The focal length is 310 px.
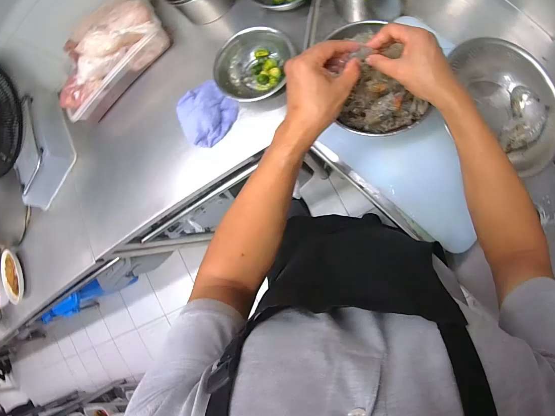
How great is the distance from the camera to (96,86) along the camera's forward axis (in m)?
0.653

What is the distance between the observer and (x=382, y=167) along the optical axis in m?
0.530

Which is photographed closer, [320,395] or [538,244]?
[320,395]

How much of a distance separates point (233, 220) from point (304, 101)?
16.9 centimetres

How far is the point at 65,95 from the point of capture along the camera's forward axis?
64.4 centimetres

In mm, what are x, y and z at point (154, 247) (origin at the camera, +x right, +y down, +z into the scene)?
(-438, 140, 1027)

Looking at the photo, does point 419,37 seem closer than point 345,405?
No

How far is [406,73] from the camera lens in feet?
1.070

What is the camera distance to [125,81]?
713 mm

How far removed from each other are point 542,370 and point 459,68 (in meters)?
0.492

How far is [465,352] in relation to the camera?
0.187 m

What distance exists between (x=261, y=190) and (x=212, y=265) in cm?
11.1

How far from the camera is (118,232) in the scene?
757 millimetres

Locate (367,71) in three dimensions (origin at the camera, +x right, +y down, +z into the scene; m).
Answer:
(0.135, -0.210, 0.429)

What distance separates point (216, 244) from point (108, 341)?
2.107m

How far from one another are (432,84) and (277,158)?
212 mm

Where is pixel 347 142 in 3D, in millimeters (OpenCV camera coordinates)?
(129, -122, 551)

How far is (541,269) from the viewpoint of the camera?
0.256m

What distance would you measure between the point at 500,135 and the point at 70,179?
1.127m

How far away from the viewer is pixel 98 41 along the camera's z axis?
558 millimetres
